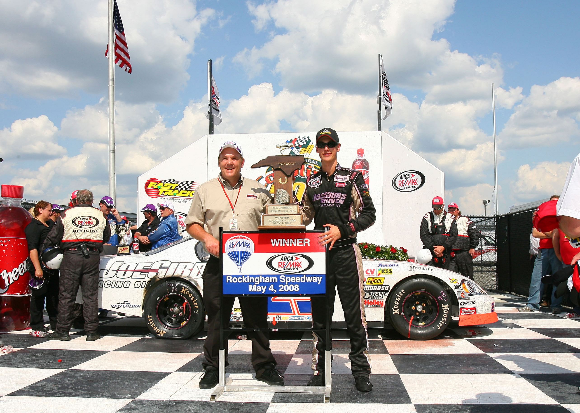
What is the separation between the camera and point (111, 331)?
574 cm

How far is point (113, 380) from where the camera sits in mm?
3529

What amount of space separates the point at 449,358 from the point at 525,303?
5066 millimetres

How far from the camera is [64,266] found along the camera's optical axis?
5.23m

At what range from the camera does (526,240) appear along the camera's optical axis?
30.8 feet

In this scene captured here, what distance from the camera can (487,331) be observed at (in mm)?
5516

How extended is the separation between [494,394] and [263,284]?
177 centimetres

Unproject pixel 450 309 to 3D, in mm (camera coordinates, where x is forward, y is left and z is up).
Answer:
(4930, -1738, -1118)

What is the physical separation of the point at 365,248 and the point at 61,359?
3358 mm

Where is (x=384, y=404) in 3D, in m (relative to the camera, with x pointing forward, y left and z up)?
(2.97, -0.61, -1.29)

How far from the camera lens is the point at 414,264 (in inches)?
202

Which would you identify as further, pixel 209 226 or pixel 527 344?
pixel 527 344

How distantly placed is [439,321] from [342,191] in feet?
7.82

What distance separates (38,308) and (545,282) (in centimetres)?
633

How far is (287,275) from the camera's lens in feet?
10.6

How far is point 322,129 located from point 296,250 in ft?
3.07

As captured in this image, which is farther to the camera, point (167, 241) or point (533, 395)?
point (167, 241)

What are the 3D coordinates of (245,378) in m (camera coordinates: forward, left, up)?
(3.56, 0.35, -1.35)

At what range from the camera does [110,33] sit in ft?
37.7

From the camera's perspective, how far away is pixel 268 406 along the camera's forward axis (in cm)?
298

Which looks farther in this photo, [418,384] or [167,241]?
[167,241]

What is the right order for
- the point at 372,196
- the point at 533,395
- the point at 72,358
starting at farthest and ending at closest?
the point at 372,196, the point at 72,358, the point at 533,395

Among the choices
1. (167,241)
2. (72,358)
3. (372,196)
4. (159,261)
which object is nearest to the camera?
(72,358)
